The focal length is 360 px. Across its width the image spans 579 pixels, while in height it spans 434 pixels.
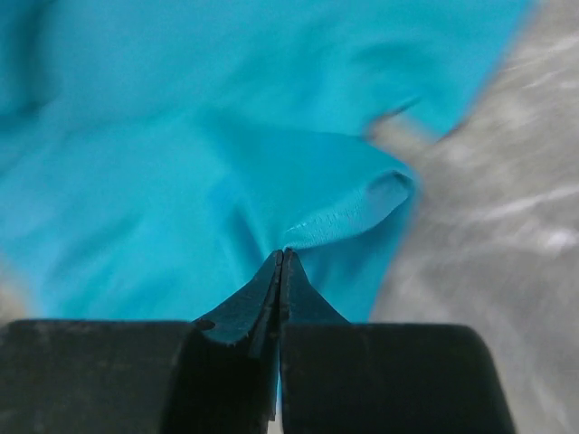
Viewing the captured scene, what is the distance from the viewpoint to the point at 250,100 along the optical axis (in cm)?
21.8

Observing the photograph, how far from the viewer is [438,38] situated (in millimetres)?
183

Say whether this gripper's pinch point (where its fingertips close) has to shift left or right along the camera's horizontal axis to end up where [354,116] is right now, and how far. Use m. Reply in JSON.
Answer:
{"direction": "right", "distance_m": 0.039}

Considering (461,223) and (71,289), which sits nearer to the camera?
(461,223)

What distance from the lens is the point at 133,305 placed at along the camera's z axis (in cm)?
27.5

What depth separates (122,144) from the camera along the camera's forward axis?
0.247 meters

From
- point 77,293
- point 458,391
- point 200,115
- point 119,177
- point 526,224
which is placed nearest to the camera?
point 458,391

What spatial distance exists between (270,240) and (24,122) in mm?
209

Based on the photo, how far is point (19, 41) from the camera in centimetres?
24.0

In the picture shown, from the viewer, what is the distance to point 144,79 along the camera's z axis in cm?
23.0

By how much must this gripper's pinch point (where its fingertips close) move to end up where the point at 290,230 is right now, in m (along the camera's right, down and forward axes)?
(0.002, -0.010, 0.054)

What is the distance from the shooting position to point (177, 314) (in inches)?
10.51

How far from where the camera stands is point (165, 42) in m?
0.220

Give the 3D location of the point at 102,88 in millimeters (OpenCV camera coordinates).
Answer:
(-131, -86, 239)

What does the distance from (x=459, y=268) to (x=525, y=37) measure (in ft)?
0.429

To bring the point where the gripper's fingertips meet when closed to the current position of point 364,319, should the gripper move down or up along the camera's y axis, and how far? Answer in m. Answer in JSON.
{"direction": "down", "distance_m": 0.052}

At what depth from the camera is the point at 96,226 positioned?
0.877 feet

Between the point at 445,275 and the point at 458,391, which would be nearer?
the point at 458,391

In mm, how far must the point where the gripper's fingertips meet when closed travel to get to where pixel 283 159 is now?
86

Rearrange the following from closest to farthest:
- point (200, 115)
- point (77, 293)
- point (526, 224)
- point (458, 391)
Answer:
point (458, 391), point (526, 224), point (200, 115), point (77, 293)

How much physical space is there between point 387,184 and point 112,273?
0.217 metres

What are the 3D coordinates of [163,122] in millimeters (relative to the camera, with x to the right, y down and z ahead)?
(-88, -61, 235)

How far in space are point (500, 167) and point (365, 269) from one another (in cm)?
9.8

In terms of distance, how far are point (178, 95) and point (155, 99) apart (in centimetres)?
1.8

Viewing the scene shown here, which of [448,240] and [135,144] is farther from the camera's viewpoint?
[135,144]

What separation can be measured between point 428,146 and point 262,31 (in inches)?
4.55

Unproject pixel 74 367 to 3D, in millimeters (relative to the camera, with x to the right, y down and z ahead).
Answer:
(-20, 14, 32)
